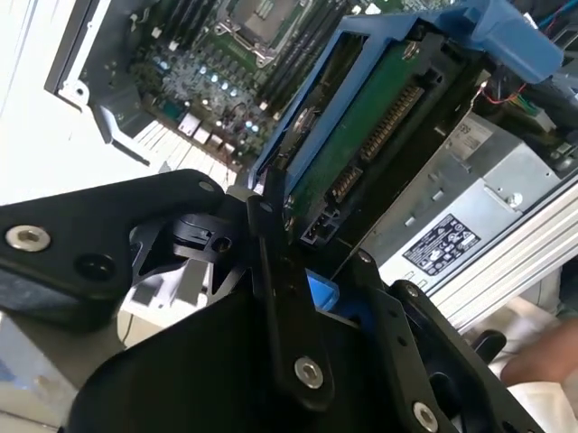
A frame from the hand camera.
(1) Point (x=163, y=59) or point (x=561, y=114), farther from camera?
Solution: point (x=163, y=59)
(2) i need the depth for point (x=519, y=419)
In meters, please.
Solution: 0.08 m
(3) Between point (x=519, y=419) and point (x=120, y=236), what's the distance (meters)?
Solution: 0.10 m
(4) Camera distance of point (x=467, y=187) (meters)?
Solution: 0.33 m
(5) is point (x=127, y=43) more distant from the lens than point (x=544, y=295)
Solution: no
(6) point (x=120, y=236) further than 0.06 m from cam
Solution: yes
